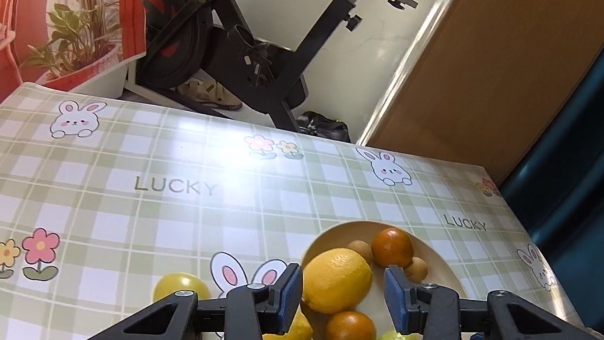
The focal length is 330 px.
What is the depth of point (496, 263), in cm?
43.9
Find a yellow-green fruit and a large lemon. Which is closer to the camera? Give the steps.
Yellow-green fruit: at (179, 281), depth: about 20.5 cm
Large lemon: at (338, 277), depth: about 25.3 cm
Compare the depths: 20.5 < 25.3
Closer to the camera: yellow-green fruit
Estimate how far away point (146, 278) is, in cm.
23.3
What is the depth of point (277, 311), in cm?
9.7
